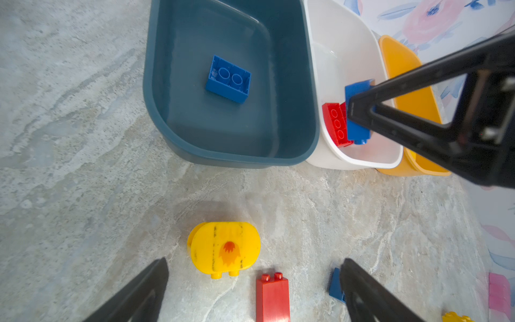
- Pushing it toward the image centre, which direction does the white tub at pixel 346,51 go: right or left?
- left
- Reading the picture upward from its lower edge, which comes last, the small red lego at pixel 272,291 or the blue lego at pixel 228,78?
- the blue lego
- If a spotlight crossed the photo starting at the right edge, would it light the white tub at pixel 346,51 after or before lighting the centre?
- before
